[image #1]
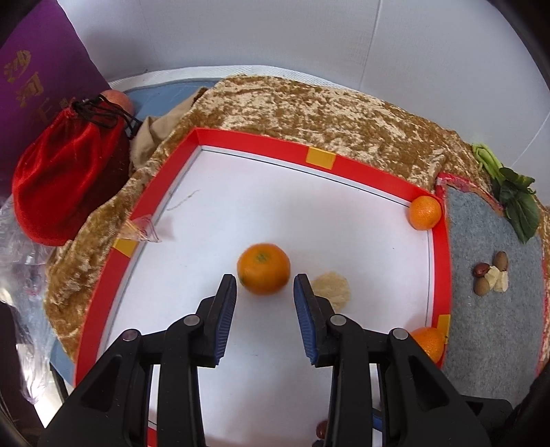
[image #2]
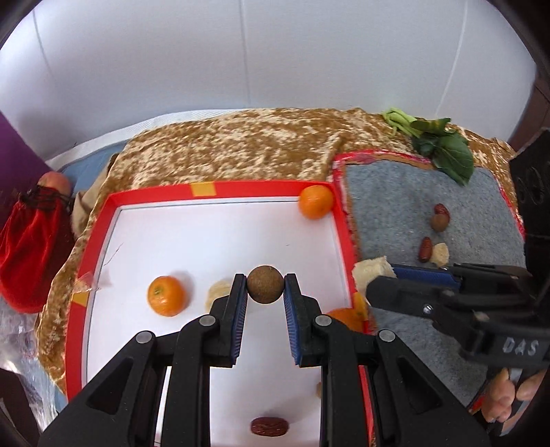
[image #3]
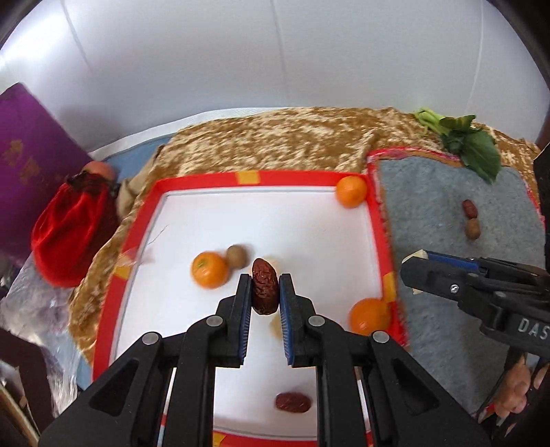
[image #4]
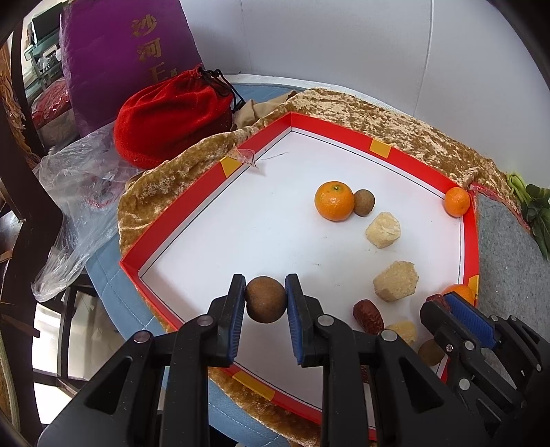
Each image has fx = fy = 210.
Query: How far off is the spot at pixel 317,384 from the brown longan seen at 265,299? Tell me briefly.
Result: Around 7.3 cm, point to point.
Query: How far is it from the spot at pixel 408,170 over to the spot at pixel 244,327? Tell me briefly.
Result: Approximately 24.2 cm.
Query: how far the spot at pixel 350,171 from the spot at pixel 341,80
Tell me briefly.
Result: ~26.6 cm
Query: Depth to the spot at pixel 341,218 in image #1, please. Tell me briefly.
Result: It's 17.2 cm away.
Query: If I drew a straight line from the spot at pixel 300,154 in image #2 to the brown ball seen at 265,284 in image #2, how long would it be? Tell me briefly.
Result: Roughly 19.3 cm in a straight line.
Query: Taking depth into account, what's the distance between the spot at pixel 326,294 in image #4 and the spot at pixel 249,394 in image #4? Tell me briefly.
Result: They're about 8.7 cm apart.
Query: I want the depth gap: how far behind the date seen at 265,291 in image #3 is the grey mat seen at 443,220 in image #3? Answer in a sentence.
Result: The grey mat seen at 443,220 in image #3 is farther by 7.7 cm.
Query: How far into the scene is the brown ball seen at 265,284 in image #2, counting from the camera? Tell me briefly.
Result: Roughly 11.0 cm.
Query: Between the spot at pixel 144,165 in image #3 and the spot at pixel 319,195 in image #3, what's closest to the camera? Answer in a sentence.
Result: The closer one is the spot at pixel 319,195 in image #3.
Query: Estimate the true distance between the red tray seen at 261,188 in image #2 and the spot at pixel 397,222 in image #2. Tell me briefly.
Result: Straight line: 15.9 cm.
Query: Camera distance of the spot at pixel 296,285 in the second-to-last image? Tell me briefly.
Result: 18.1 cm.
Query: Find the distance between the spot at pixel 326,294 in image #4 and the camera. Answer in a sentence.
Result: The spot at pixel 326,294 in image #4 sits about 14.1 cm away.
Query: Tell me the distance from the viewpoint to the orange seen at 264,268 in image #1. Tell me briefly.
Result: Its depth is about 12.2 cm.
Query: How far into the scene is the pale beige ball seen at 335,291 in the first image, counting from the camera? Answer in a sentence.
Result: The camera is 12.9 cm from the pale beige ball seen at 335,291 in the first image.
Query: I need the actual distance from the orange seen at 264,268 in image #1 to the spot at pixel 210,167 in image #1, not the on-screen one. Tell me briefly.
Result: Approximately 11.9 cm.
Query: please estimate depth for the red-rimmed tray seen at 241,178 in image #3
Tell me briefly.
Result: Depth: 23.9 cm.
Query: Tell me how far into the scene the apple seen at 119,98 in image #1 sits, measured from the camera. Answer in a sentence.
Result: The apple seen at 119,98 in image #1 sits about 21.1 cm away.
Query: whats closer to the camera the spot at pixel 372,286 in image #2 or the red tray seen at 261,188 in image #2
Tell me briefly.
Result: The spot at pixel 372,286 in image #2 is closer.
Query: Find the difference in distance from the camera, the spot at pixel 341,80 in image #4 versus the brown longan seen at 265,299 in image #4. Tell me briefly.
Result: 23.1 cm farther.
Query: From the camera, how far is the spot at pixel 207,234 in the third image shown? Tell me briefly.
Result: It's 22.4 cm away.
